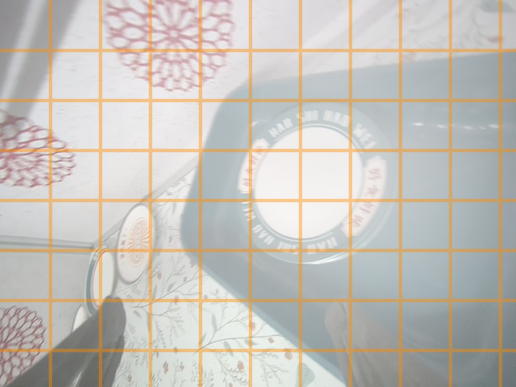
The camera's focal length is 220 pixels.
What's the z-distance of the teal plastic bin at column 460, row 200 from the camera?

Somewhere near 19.5 cm.

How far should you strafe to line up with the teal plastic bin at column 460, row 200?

Probably 20.8 cm right.

